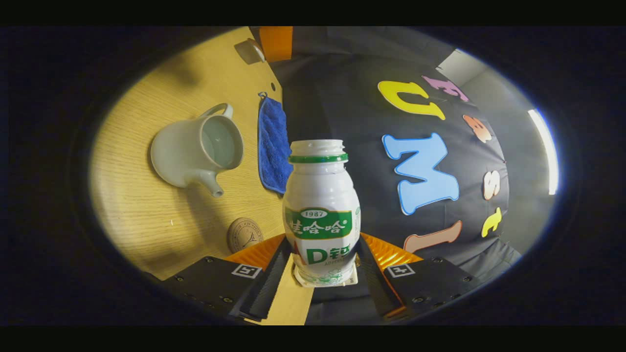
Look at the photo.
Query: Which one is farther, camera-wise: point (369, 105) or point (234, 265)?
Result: point (369, 105)
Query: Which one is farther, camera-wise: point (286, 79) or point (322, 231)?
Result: point (286, 79)
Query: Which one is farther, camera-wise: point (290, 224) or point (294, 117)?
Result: point (294, 117)
